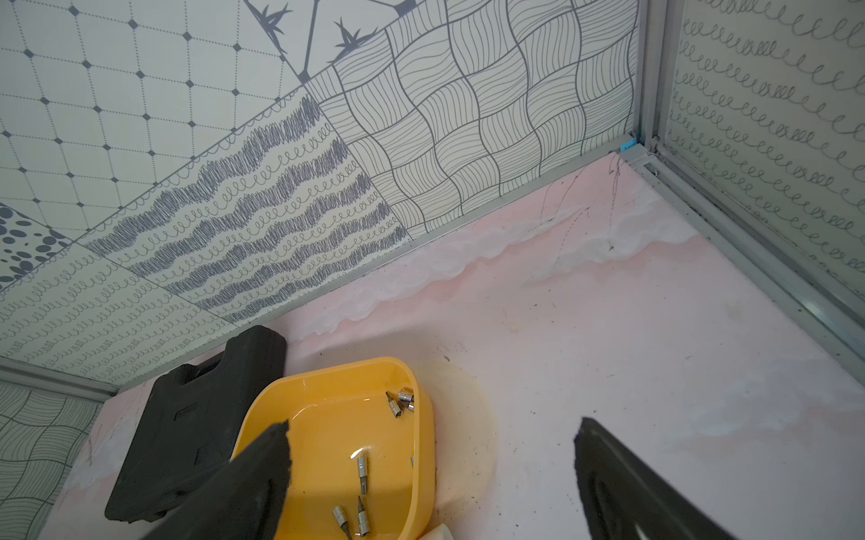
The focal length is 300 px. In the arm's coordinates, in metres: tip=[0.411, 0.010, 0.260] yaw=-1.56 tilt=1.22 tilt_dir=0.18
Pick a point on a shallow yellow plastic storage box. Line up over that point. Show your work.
Shallow yellow plastic storage box: at (331, 403)
Going straight down, the gripper lands at: (547, 506)
Offset right in the image ≈ -0.251 m
Offset up in the image ≈ 0.108 m
Image right, in the arm's axes = (cos(yaw), sin(yaw)) = (cos(-1.56), sin(-1.56)) = (0.011, -1.000)
Image up, in the arm's axes = (-sin(yaw), cos(yaw)) = (1.000, 0.011)
Move = offset right × image right + offset up × image up = -0.251 × (0.011, -1.000) + 0.108 × (1.000, 0.011) = (0.105, 0.252) m
Goal = tip + move = (0.411, 0.010) + (0.105, 0.252) = (0.516, 0.262) m
Distance to move = √(0.105² + 0.252²) = 0.273 m
Lined up already (within 0.02 m)? 0.273 ≥ 0.02, so no
